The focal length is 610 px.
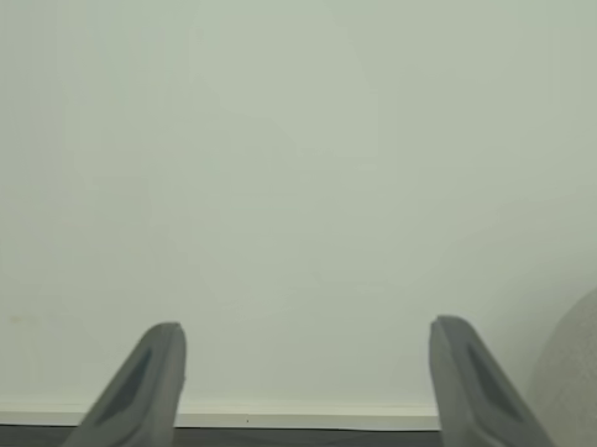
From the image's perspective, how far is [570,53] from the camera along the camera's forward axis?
1.732 ft

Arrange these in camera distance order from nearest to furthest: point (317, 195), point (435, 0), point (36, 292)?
1. point (435, 0)
2. point (317, 195)
3. point (36, 292)

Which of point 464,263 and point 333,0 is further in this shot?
point 464,263

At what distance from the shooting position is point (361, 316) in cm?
67.6

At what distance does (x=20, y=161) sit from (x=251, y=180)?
0.245 meters

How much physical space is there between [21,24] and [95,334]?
35.7cm

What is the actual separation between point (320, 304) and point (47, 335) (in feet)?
1.148

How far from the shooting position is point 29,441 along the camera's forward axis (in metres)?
0.830

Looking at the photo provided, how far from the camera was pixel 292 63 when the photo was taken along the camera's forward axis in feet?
1.851

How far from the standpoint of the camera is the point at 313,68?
1.850 ft

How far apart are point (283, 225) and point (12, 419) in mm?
492

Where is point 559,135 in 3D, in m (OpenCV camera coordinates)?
(0.235, -0.080, 0.560)

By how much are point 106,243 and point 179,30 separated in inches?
9.79

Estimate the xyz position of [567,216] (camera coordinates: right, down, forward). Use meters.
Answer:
(0.260, -0.007, 0.593)

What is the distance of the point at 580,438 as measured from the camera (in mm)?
369

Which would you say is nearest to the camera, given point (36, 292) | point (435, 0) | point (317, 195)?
point (435, 0)

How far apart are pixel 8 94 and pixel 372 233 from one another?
388 mm

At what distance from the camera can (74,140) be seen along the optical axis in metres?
0.625

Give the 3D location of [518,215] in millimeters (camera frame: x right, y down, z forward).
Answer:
(214, -8, 599)

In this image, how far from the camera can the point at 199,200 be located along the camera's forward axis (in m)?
0.638

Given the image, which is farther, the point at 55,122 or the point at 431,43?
the point at 55,122

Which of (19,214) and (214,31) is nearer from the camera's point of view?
(214,31)

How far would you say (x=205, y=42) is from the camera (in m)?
0.565
